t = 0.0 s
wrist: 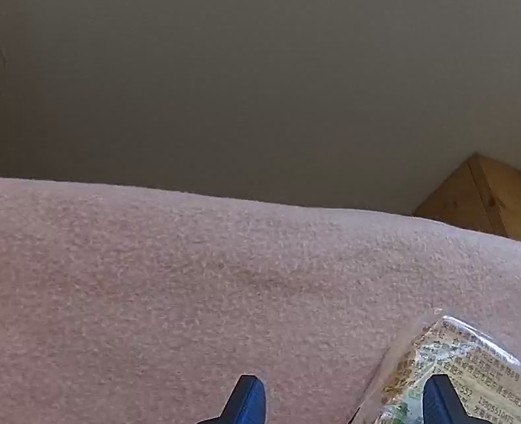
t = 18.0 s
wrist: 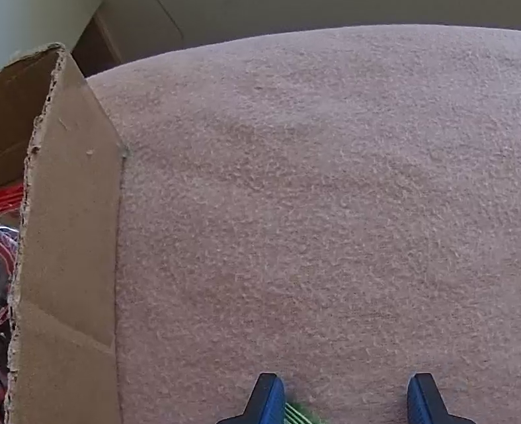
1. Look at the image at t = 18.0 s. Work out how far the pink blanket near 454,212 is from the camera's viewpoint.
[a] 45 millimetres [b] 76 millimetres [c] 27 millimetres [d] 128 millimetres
[d] 128 millimetres
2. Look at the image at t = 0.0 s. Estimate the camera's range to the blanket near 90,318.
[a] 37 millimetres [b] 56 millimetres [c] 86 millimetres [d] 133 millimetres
[d] 133 millimetres
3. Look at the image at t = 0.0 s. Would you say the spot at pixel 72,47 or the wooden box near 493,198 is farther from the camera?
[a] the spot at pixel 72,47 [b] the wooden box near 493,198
[b] the wooden box near 493,198
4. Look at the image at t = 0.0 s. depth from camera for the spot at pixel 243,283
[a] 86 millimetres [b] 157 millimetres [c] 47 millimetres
[b] 157 millimetres
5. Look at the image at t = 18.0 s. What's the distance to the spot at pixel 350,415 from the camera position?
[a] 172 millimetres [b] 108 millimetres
[b] 108 millimetres
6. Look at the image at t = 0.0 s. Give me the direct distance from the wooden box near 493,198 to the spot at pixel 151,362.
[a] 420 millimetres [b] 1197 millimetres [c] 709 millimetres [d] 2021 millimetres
[c] 709 millimetres
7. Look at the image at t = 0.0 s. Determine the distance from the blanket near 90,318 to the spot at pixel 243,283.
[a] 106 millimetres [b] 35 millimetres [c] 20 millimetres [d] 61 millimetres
[d] 61 millimetres
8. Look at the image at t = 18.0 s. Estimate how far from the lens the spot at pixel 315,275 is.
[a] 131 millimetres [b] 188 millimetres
[a] 131 millimetres
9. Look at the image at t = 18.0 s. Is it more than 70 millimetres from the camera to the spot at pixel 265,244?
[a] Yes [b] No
[a] Yes
